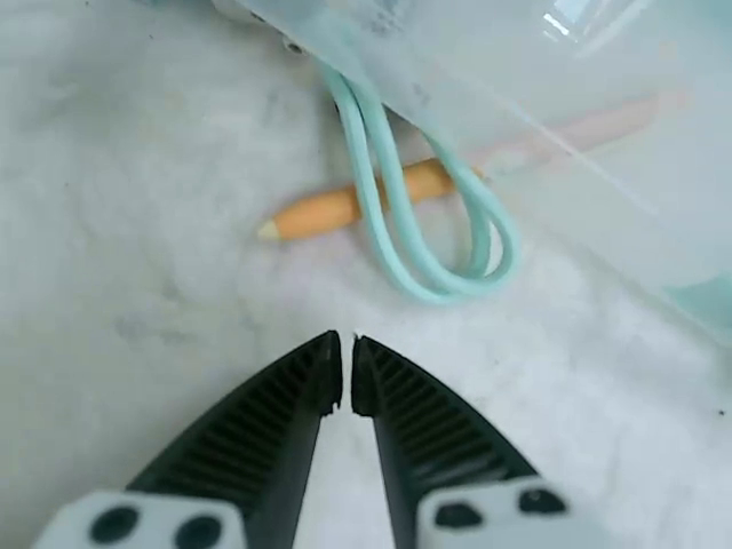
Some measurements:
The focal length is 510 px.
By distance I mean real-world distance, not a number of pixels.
How far apart, point to point, are the spot at pixel (455, 233) and the spot at pixel (152, 28)?

12.7 centimeters

If you measured from the camera, would the spot at pixel (318, 488) or the spot at pixel (553, 61) be closer?

the spot at pixel (318, 488)

Give the depth of the spot at pixel (455, 233) relative to the camera.

19.7 centimeters

